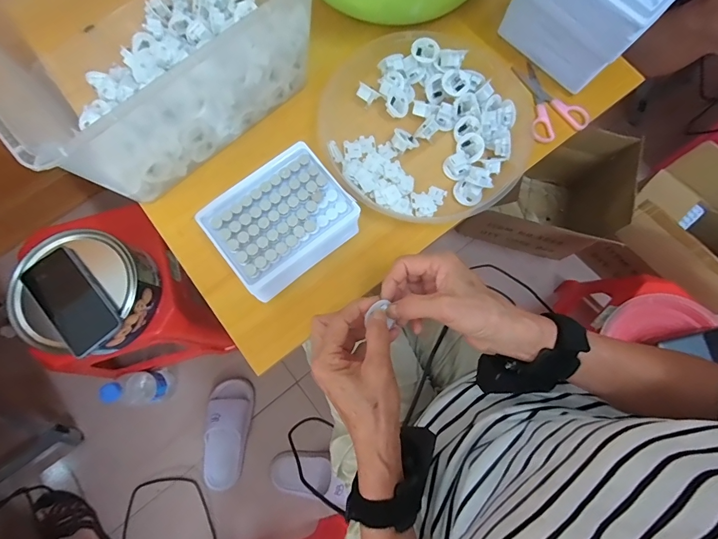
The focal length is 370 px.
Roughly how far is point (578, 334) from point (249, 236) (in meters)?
0.296

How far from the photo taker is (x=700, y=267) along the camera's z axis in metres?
0.710

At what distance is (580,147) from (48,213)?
1240 millimetres

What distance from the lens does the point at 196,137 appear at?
39.3 cm

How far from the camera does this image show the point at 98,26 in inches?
18.69

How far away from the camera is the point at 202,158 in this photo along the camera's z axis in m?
0.423

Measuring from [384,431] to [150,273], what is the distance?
49.7 cm

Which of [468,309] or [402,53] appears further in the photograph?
[402,53]

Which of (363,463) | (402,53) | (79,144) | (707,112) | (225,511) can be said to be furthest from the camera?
(707,112)

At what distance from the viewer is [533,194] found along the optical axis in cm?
95.6

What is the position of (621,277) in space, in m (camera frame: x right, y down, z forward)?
(0.596, 0.018, 0.848)

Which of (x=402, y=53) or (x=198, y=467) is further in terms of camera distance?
(x=198, y=467)

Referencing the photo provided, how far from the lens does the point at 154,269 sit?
627 millimetres

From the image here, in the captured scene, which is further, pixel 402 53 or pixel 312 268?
pixel 402 53

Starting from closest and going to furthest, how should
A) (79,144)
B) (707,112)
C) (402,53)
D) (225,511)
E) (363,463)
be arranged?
(363,463), (79,144), (402,53), (225,511), (707,112)

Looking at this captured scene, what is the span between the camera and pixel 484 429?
1.145 ft

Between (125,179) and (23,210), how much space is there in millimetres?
709

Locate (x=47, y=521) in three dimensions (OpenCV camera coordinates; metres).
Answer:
(-0.622, 0.502, 0.746)

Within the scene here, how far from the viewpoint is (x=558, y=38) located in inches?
16.38

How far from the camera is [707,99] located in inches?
41.28

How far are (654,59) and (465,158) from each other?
0.678 m

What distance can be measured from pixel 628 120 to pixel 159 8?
1111 millimetres

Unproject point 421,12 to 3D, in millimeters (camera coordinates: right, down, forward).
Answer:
(83, -341, 495)
